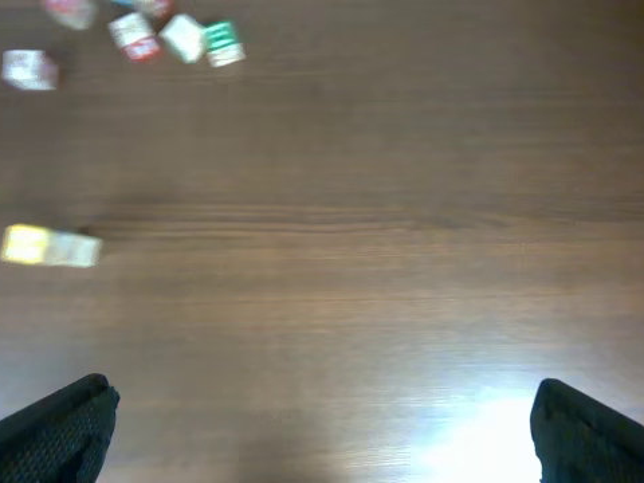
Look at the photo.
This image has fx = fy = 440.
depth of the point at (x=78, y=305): 45.2 cm.
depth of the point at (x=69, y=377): 44.3 cm.
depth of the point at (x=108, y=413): 9.5 cm.
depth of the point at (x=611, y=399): 45.1 cm.
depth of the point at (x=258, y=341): 45.1 cm.
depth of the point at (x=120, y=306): 45.2 cm.
